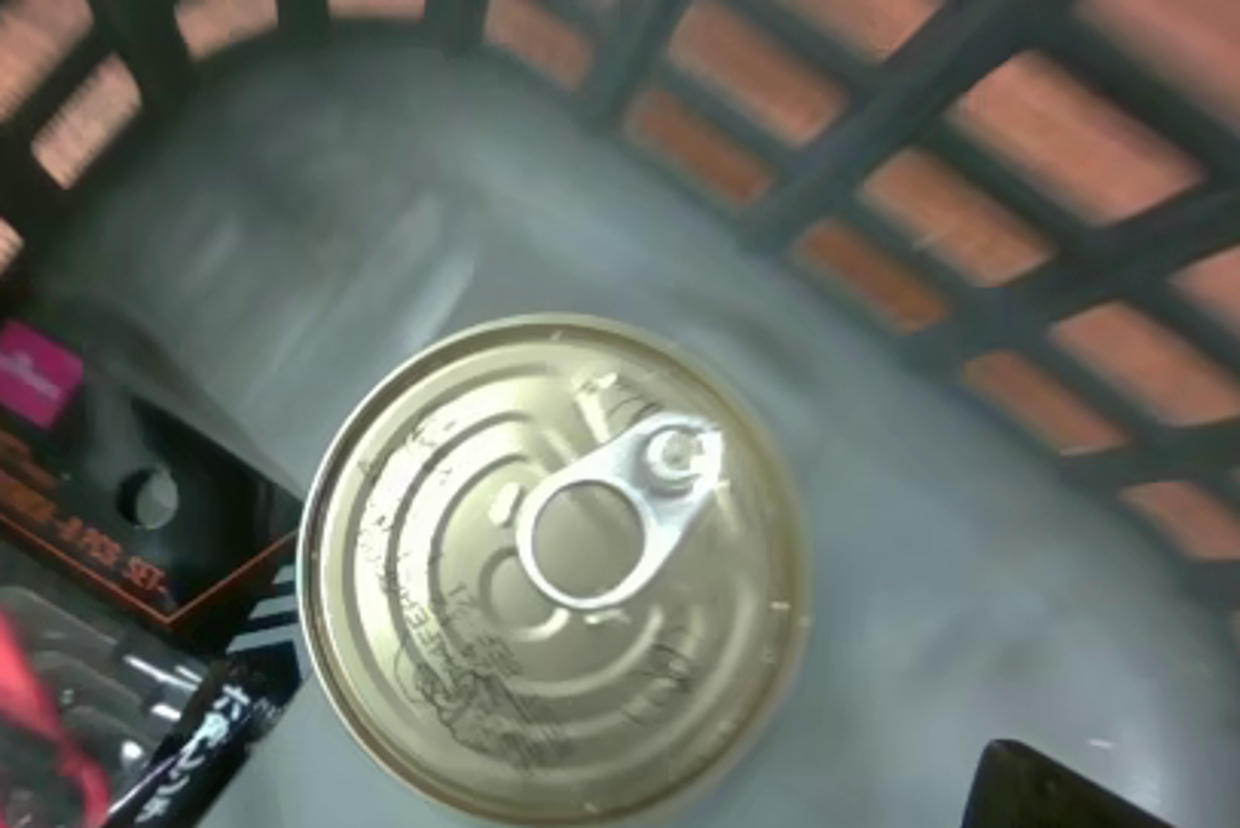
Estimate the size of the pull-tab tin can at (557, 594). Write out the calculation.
Physical size ~ 9.0 cm
Endpoints: (503, 321), (603, 821)
Apparent size = sqrt((603 - 503)**2 + (821 - 321)**2) = 510 px
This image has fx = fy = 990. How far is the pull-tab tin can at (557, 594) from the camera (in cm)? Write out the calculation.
Distance = focal length * physical size / apparent size = 990 * 9.0 / 510 = 17.5 cm
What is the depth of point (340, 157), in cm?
18.1
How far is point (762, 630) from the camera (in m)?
0.181
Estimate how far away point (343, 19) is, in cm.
16.8
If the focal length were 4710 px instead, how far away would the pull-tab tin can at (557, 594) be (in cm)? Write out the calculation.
Distance = focal length * physical size / apparent size = 4710 * 9.0 / 510 = 83.1 cm
